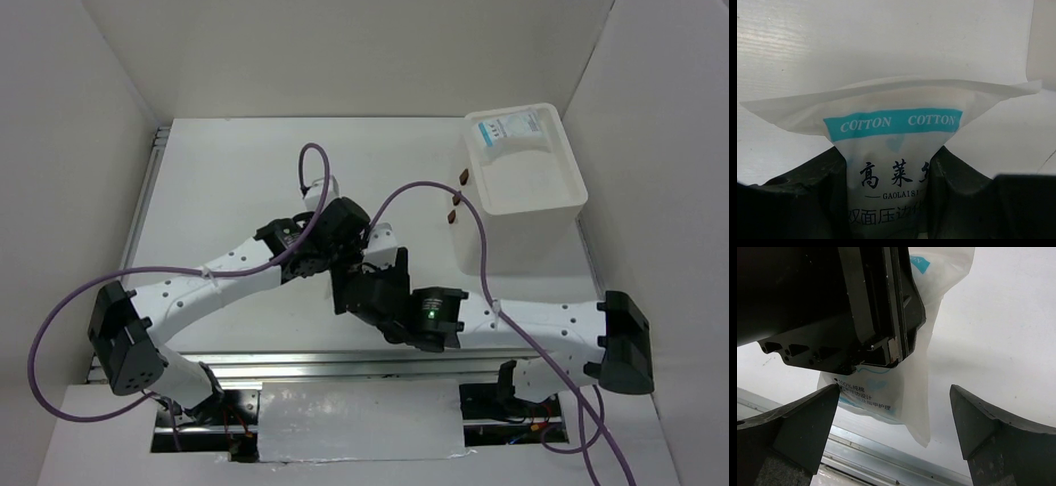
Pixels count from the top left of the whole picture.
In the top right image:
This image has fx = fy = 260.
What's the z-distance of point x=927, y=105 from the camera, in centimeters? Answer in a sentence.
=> The depth of point x=927, y=105 is 11 centimeters.
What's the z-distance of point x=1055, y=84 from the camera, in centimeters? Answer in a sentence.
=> The depth of point x=1055, y=84 is 35 centimeters.
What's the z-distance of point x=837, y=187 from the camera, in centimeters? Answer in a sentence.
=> The depth of point x=837, y=187 is 9 centimeters.
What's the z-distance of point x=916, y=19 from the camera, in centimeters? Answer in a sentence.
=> The depth of point x=916, y=19 is 31 centimeters.
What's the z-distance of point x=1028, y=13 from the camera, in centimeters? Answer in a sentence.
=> The depth of point x=1028, y=13 is 36 centimeters.
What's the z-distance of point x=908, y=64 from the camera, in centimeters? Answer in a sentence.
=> The depth of point x=908, y=64 is 32 centimeters.
